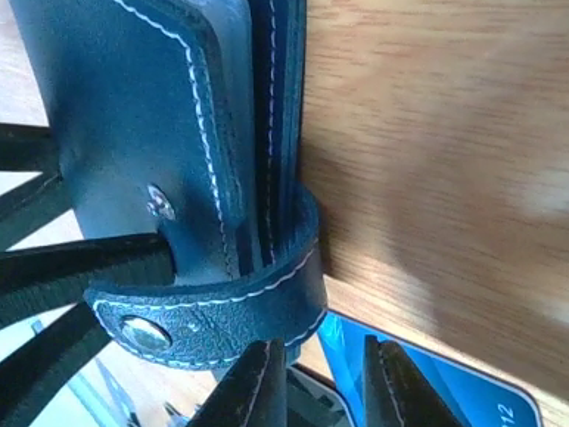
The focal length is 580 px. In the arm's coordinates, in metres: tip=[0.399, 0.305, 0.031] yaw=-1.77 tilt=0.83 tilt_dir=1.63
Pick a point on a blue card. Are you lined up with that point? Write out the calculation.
Blue card: at (496, 411)
Spot straight below the gripper: (389, 315)
Error right in the picture ≈ 0.023 m
Error up in the picture ≈ -0.004 m
Picture right, in the arm's axes = (cos(yaw), sin(yaw)) = (cos(-1.77), sin(-1.77)) = (-0.198, -0.980)
Picture up, in the arm's axes = (-sin(yaw), cos(yaw)) = (0.980, -0.198)
Move = error right * picture right + error up * picture up = 0.023 * (-0.198, -0.980) + (-0.004) * (0.980, -0.198) = (-0.008, -0.022) m
New position = tip + move = (0.399, 0.305) + (-0.008, -0.022) = (0.391, 0.283) m
Length of the move = sqrt((-0.008)^2 + (-0.022)^2) = 0.023 m
Lined up (within 0.02 m)? 0.023 >= 0.02, so no
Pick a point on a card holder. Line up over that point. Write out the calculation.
Card holder: at (128, 59)
Spot straight below the gripper: (389, 315)
Error right in the picture ≈ -0.038 m
Error up in the picture ≈ 0.044 m
Picture right, in the arm's axes = (cos(yaw), sin(yaw)) = (cos(-1.77), sin(-1.77)) = (-0.198, -0.980)
Picture up, in the arm's axes = (-sin(yaw), cos(yaw)) = (0.980, -0.198)
Move = error right * picture right + error up * picture up = -0.038 * (-0.198, -0.980) + 0.044 * (0.980, -0.198) = (0.051, 0.029) m
New position = tip + move = (0.399, 0.305) + (0.051, 0.029) = (0.450, 0.334) m
Length of the move = sqrt(0.051^2 + 0.029^2) = 0.059 m
Lined up before the move (within 0.02 m)? 0.059 >= 0.02, so no
